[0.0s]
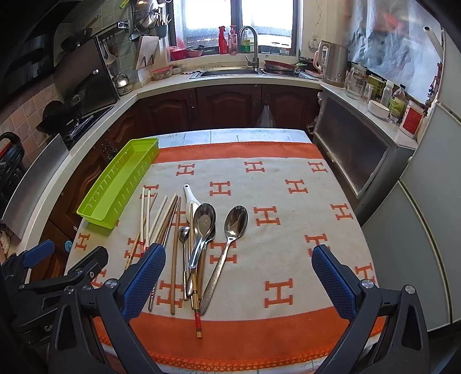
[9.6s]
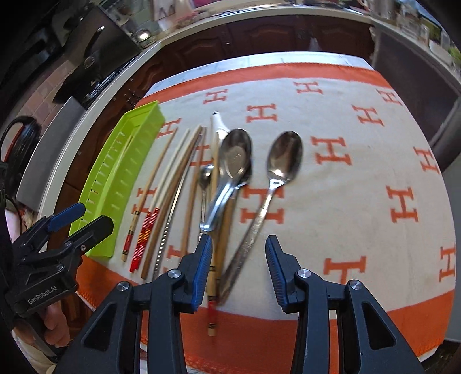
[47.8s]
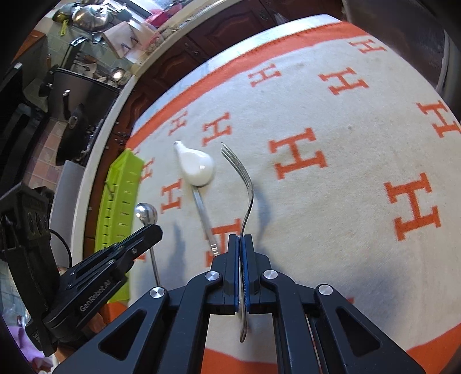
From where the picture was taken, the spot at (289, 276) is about 125 mm away.
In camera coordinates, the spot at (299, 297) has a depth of 62 mm.
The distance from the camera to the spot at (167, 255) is 209 mm.
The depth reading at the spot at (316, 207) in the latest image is 130 mm.
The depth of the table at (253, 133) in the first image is 564 mm.
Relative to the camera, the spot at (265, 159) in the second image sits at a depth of 213 mm.
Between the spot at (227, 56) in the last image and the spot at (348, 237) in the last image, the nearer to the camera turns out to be the spot at (348, 237) in the last image.
